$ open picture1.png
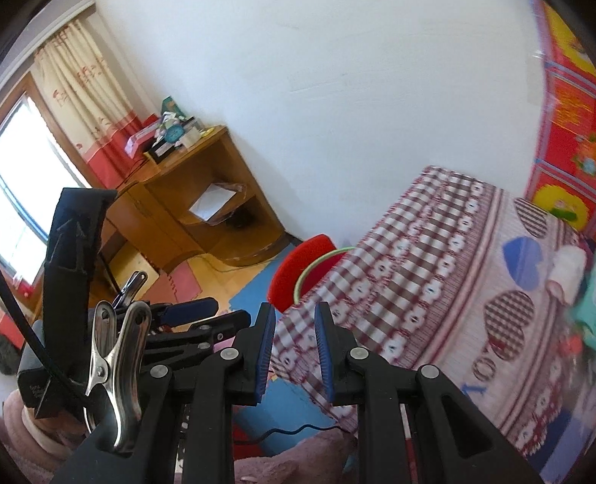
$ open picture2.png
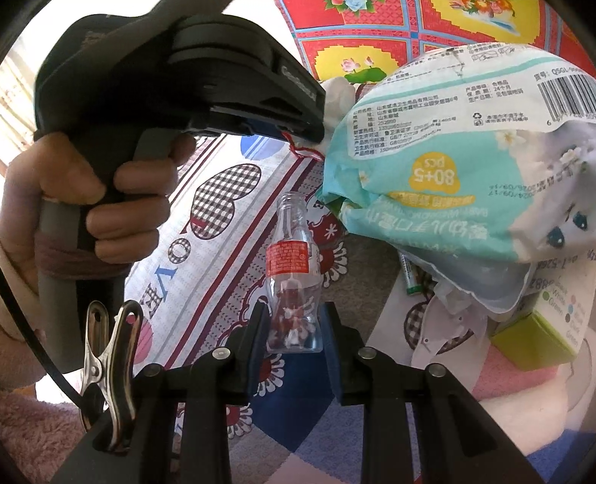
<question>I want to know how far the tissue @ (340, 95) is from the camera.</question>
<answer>roughly 169 millimetres</answer>
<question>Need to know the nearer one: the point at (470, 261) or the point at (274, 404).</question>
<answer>the point at (470, 261)</answer>
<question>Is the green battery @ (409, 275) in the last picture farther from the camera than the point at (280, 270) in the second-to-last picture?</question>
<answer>no</answer>
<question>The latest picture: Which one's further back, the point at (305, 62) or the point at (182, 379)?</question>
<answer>the point at (305, 62)</answer>
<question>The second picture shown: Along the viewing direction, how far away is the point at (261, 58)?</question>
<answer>roughly 61 millimetres</answer>
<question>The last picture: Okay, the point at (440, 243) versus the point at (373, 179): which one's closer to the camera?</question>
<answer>the point at (440, 243)</answer>
